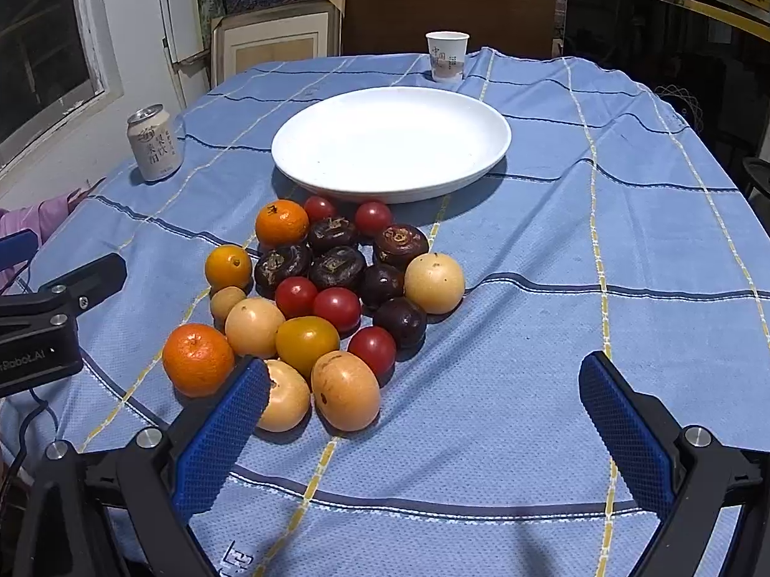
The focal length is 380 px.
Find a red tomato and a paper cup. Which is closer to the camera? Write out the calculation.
Red tomato: at (374, 345), depth ≈ 21.1 cm
Paper cup: at (446, 47), depth ≈ 57.2 cm
Depths: 21.1 < 57.2
Answer: red tomato
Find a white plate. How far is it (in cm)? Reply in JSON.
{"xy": [398, 143], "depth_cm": 43.0}
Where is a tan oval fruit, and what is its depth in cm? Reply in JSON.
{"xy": [346, 388], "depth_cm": 17.7}
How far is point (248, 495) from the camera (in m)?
0.156
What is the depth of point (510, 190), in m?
0.369
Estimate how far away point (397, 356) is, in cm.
22.6
